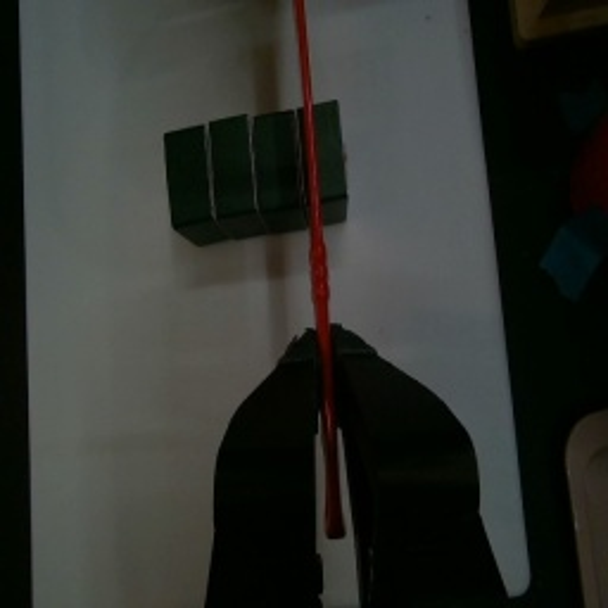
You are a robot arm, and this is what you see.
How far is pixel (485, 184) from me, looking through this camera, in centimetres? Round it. Close to 20 centimetres.
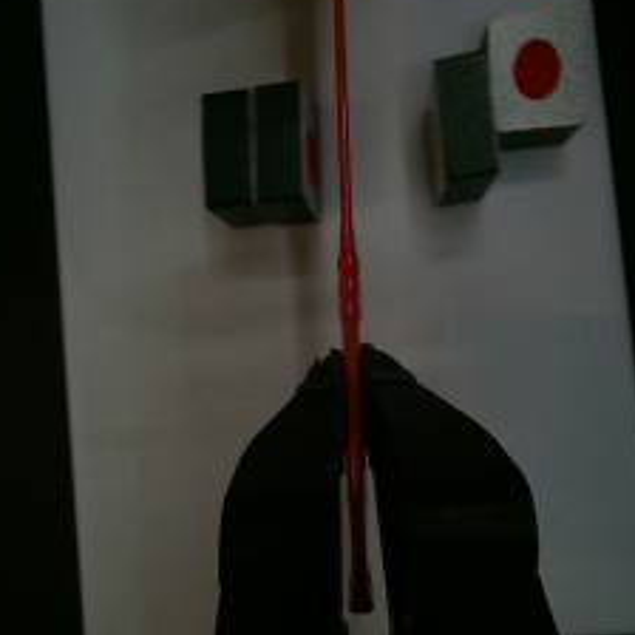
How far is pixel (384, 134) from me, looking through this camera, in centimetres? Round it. Close to 21 centimetres.
